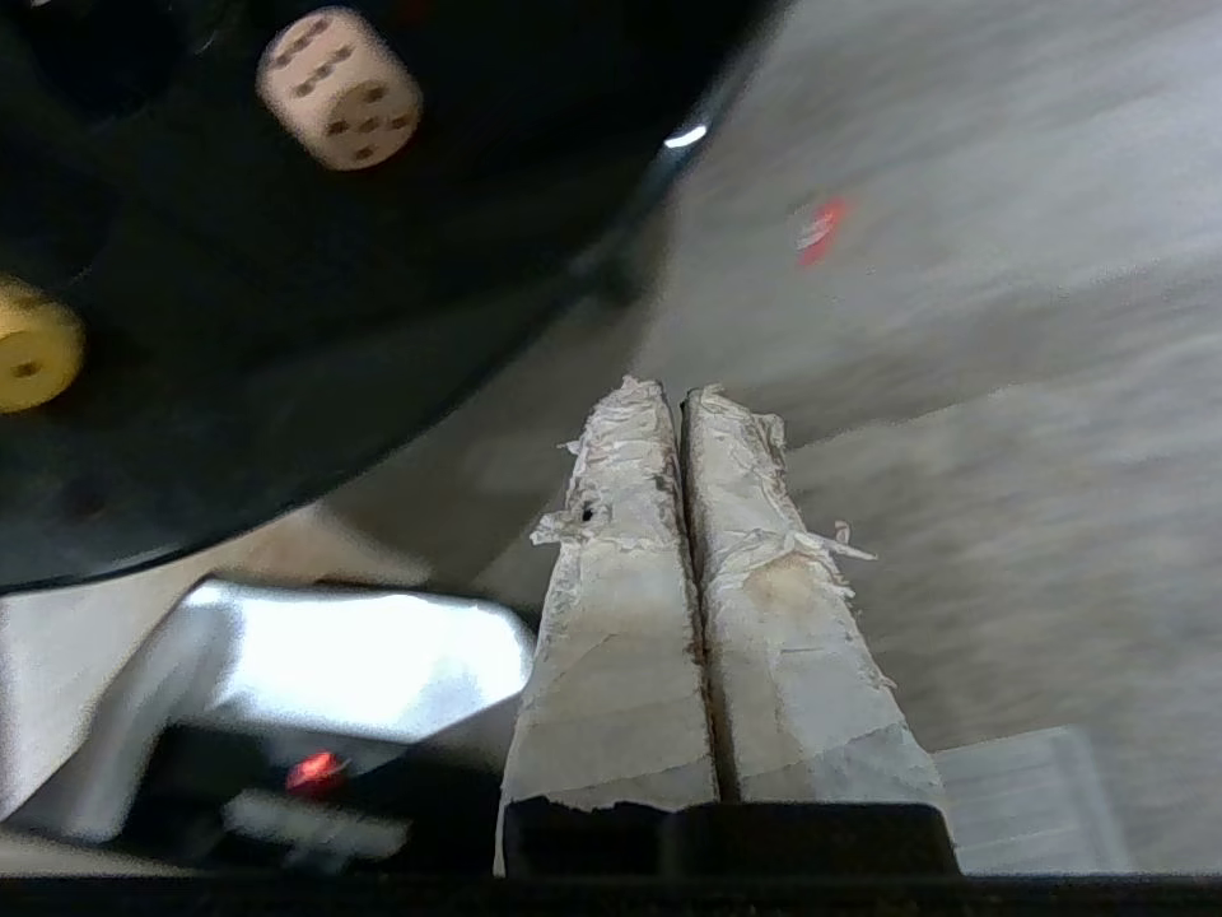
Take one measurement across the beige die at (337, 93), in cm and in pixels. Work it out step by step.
Real size ~ 5.7 cm
Edge pixels: (291, 135), (389, 49)
Size in the image = sqrt((389 - 291)**2 + (135 - 49)**2) = 130 px
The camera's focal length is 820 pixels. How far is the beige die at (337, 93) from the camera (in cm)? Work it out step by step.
Depth = focal length * real size / size in the image = 820 * 5.7 / 130 = 36.0 cm
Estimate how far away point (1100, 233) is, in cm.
70.7
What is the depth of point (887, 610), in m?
0.69
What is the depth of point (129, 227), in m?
0.44
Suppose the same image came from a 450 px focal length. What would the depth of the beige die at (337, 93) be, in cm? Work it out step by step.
Depth = focal length * real size / size in the image = 450 * 5.7 / 130 = 19.7 cm
